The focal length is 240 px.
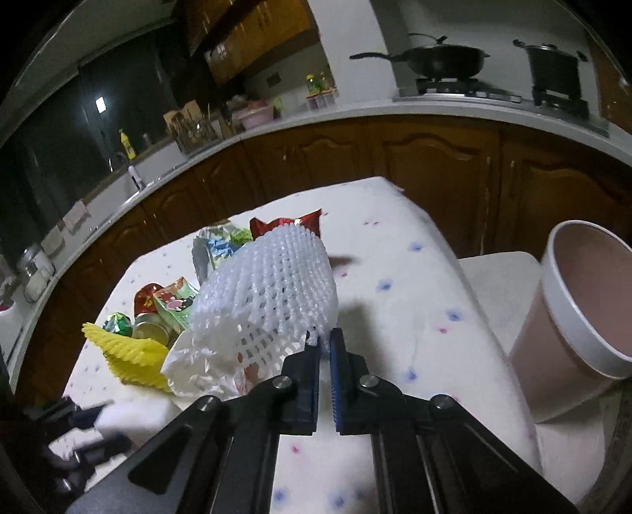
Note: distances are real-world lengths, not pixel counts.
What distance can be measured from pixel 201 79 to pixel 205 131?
2.151 ft

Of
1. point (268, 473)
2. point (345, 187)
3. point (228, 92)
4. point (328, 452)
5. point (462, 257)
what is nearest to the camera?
point (268, 473)

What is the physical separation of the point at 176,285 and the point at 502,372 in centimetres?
33.7

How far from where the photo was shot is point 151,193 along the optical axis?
1.058 m

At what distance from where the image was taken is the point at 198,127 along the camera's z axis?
1337mm

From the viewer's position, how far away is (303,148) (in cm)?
98.9

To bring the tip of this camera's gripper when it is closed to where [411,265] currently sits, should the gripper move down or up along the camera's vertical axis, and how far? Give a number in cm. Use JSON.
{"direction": "up", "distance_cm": 4.3}

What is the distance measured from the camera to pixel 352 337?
0.662 feet

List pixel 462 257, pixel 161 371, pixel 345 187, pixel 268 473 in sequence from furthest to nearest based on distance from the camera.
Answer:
pixel 462 257, pixel 345 187, pixel 161 371, pixel 268 473

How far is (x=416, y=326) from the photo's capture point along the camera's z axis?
7.48 inches

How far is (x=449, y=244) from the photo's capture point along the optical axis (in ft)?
2.520

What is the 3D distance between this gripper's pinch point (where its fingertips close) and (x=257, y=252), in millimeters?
61

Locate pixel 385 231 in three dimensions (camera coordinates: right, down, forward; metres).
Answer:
(0.079, -0.049, 0.293)

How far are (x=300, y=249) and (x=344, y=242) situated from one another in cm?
16.5

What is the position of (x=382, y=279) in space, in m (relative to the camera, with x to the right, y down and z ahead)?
(0.061, 0.008, 0.241)

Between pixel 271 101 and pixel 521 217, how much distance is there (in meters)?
1.899

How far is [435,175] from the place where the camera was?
0.648 metres

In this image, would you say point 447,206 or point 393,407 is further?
point 447,206

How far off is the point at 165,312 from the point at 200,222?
123.9 cm

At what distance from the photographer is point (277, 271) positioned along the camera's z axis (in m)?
0.130

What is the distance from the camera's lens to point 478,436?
1.89 inches

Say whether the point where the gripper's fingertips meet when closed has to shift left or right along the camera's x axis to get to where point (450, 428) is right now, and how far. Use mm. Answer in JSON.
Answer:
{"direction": "right", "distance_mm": 38}

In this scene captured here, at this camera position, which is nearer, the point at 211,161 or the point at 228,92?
the point at 211,161

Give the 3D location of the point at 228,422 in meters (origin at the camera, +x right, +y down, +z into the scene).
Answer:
(-0.031, 0.051, 0.066)

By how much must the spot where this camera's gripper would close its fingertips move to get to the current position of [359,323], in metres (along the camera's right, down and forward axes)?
(0.033, 0.009, 0.082)

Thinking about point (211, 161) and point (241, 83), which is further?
point (241, 83)

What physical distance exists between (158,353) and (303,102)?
5.662ft
